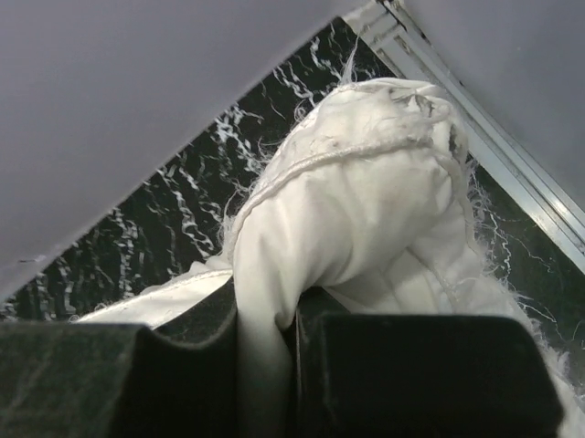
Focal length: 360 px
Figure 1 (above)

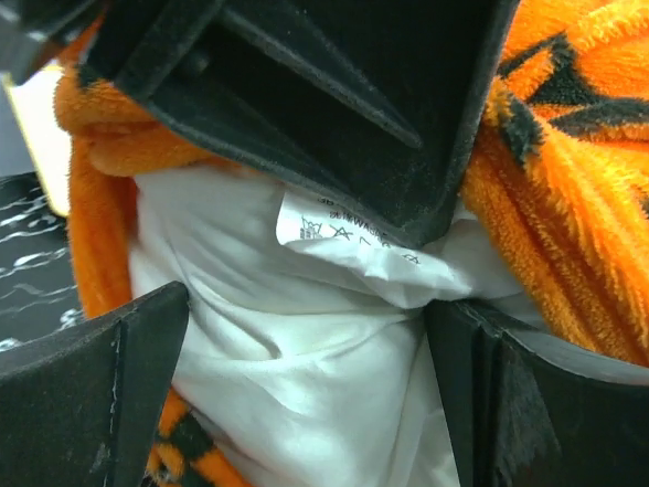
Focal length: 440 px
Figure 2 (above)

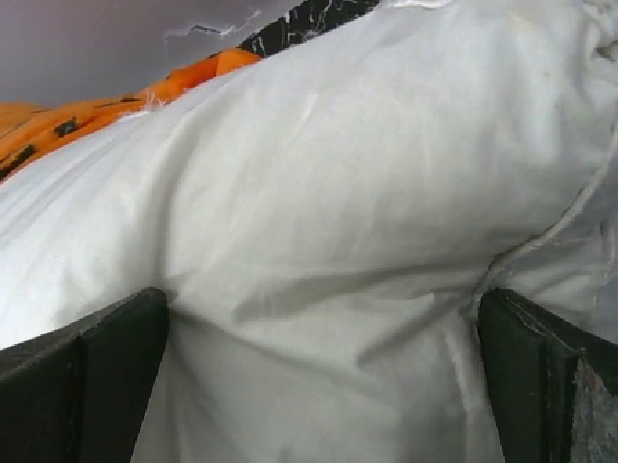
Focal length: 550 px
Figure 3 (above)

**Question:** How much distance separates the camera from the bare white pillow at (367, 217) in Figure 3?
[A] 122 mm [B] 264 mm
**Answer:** A

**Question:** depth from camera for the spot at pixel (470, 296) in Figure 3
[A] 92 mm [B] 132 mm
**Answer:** B

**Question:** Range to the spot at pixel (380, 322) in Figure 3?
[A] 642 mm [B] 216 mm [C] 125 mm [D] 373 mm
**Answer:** C

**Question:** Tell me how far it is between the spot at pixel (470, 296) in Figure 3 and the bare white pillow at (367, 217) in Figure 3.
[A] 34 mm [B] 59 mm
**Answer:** A

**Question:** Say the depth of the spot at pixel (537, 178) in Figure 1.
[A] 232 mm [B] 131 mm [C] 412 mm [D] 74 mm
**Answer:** C

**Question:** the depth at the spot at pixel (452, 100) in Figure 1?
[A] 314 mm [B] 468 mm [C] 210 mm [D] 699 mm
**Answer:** B

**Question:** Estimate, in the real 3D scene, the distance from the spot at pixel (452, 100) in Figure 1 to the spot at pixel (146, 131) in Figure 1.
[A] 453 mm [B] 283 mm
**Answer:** A

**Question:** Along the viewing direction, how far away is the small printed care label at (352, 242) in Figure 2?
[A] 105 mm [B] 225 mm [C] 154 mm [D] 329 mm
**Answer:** A

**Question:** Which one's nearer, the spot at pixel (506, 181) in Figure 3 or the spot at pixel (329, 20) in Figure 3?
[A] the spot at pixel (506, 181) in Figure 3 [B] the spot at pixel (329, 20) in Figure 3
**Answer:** A

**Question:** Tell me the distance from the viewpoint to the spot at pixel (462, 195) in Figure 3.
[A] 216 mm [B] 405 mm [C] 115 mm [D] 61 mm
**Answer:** C

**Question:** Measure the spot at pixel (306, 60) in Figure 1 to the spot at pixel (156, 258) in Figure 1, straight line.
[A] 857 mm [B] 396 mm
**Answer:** B

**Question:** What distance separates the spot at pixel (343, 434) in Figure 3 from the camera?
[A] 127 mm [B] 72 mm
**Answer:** A

